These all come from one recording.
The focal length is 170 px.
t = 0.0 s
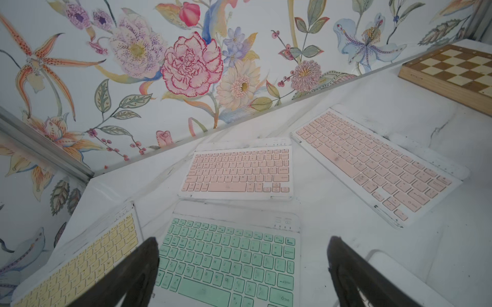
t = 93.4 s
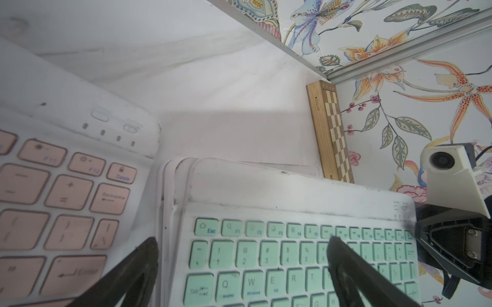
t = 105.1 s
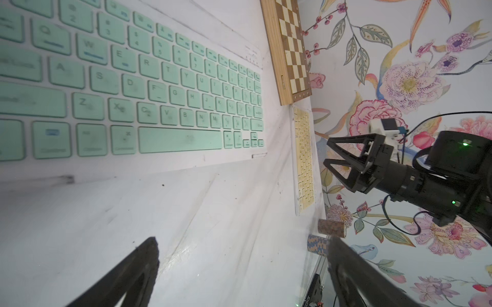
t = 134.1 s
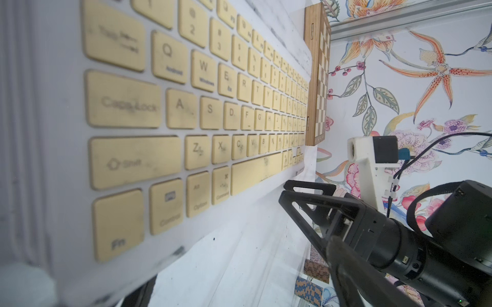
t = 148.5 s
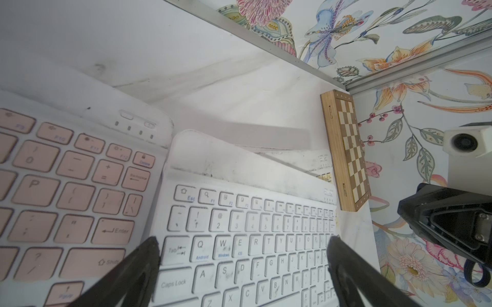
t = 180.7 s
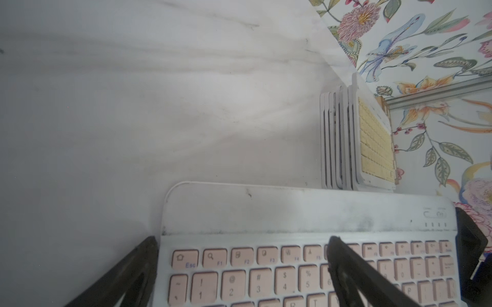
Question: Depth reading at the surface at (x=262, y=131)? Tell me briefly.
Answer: About 168 millimetres.

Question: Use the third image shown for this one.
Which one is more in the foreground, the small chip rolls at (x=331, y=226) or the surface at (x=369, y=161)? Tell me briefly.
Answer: The surface at (x=369, y=161) is closest.

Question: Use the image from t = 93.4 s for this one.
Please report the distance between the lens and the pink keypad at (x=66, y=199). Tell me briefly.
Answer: Maybe 84 millimetres.

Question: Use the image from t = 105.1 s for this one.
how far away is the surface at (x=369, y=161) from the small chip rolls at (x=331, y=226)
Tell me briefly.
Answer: It comes to 273 millimetres.

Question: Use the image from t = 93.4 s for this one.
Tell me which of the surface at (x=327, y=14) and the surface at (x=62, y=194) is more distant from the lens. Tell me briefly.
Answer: I think the surface at (x=327, y=14).

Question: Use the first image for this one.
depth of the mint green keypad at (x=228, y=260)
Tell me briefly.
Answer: 266 millimetres, roughly.

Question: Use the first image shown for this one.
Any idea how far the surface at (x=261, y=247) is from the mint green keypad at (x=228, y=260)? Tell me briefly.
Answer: I get 53 millimetres.

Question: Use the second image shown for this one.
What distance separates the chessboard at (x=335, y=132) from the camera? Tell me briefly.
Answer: About 374 millimetres from the camera.

